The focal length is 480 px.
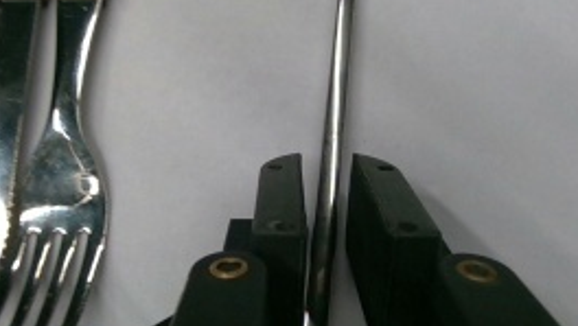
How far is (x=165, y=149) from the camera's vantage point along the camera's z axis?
119mm

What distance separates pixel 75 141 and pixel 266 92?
49mm

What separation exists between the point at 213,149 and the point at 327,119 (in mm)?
30

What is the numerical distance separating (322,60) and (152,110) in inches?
1.84

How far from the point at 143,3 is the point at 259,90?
0.145ft

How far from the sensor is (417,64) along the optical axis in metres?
0.124

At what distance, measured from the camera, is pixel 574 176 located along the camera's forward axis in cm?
11.3

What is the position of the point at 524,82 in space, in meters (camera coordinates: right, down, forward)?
(0.060, -0.021, 0.121)

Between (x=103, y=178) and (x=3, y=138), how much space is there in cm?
2.8

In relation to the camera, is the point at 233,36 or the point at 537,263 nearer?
the point at 537,263

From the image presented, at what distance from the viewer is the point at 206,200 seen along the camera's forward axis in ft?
0.377

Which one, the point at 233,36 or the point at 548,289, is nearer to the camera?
the point at 548,289

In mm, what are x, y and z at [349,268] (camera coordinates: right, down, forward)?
(11, 20, 91)

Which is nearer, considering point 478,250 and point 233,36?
point 478,250

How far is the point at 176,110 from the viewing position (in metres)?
0.123

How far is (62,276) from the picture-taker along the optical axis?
107mm

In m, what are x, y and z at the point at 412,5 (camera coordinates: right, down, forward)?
(0.034, -0.043, 0.130)

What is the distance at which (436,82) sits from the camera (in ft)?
0.402

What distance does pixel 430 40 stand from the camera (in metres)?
0.126

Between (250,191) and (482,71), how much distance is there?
6.7 centimetres

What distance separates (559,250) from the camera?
0.355 feet
